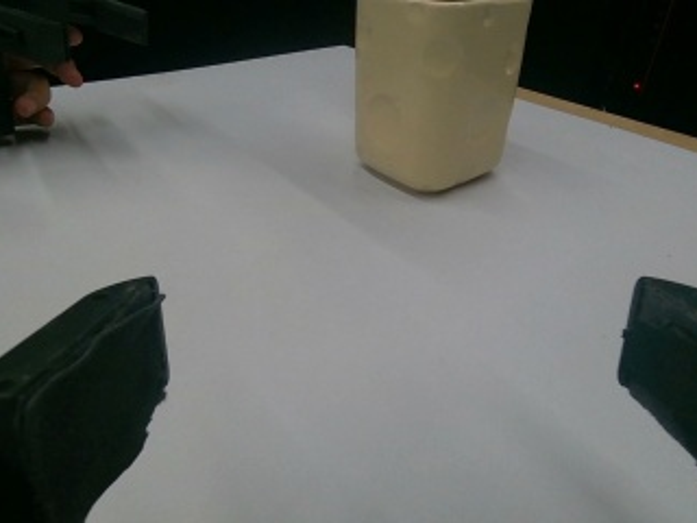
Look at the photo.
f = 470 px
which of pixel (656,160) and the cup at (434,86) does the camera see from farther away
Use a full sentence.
Depth comparison of pixel (656,160) and the cup at (434,86): the farther is pixel (656,160).
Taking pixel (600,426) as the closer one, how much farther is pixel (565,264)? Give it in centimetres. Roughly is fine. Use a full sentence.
Pixel (565,264) is farther from the camera than pixel (600,426) by 8cm.
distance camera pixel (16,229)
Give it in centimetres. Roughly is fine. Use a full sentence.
The range from the camera to pixel (16,229) is 27cm.
